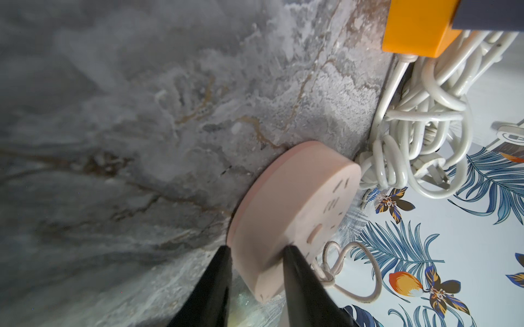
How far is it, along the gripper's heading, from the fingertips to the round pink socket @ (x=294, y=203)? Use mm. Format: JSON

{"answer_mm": 6}

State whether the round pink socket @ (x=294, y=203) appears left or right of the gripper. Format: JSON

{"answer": "right"}

